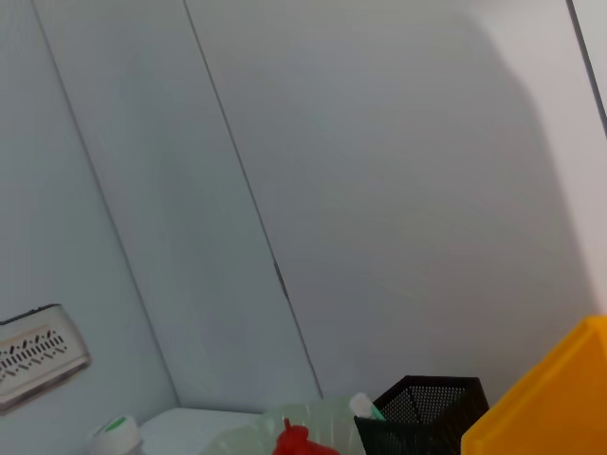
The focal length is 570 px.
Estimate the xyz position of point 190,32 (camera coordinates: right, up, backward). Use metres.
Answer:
(-0.144, 0.236, -0.695)

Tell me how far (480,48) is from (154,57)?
1.520ft

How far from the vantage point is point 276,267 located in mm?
711

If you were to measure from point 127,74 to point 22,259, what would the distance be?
33.1cm

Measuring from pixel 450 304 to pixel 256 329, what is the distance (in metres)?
0.319

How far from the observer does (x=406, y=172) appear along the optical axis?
0.539 metres

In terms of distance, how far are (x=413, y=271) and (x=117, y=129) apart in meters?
0.546

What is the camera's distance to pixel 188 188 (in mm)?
798

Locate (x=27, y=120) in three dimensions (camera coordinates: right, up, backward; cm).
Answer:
(-45.2, 17.3, -92.8)

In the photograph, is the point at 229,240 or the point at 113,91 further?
the point at 113,91

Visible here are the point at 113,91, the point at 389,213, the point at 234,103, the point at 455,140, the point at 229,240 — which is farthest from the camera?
the point at 113,91

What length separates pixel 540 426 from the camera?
1.195 feet

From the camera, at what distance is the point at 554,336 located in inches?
19.22

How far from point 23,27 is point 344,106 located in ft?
2.182

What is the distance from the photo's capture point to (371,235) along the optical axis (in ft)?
1.935

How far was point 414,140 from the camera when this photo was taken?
52.3 centimetres

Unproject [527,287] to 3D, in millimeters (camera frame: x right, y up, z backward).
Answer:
(185, -50, -491)

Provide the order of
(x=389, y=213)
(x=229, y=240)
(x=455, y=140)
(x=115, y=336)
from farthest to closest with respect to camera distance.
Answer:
(x=115, y=336), (x=229, y=240), (x=389, y=213), (x=455, y=140)

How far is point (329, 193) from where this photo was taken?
0.612 meters

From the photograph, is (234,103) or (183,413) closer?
(234,103)

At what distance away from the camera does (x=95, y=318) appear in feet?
3.120

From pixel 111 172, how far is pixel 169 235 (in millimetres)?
165

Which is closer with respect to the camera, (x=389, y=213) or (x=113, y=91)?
(x=389, y=213)
